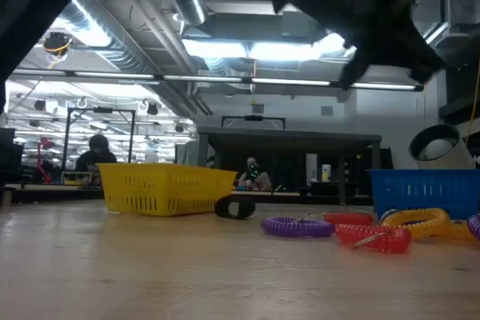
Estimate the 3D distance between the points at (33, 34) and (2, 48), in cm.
4.1
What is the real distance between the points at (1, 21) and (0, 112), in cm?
11.8
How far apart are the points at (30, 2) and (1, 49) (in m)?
0.071
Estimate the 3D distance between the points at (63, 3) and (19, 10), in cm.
5.4
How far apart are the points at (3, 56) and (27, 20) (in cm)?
5.5
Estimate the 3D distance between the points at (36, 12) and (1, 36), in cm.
5.1
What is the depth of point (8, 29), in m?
0.362
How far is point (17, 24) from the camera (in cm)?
36.6
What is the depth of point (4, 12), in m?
0.362
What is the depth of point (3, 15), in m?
0.361
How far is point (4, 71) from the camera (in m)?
0.385
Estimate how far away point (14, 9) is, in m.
0.361
